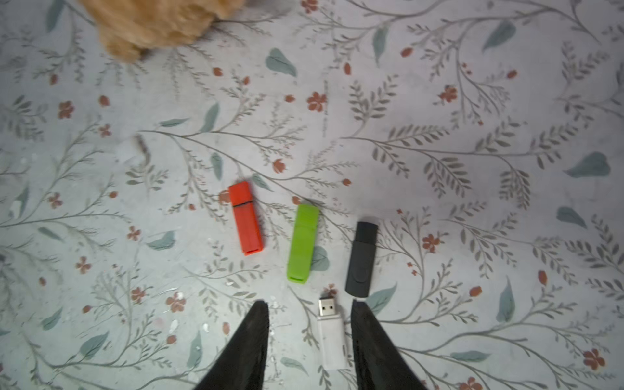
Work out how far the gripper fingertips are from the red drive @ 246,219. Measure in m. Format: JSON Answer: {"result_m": 0.104}
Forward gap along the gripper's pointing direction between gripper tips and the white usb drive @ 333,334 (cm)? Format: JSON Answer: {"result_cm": 4.3}
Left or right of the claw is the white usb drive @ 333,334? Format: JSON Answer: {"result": "right"}
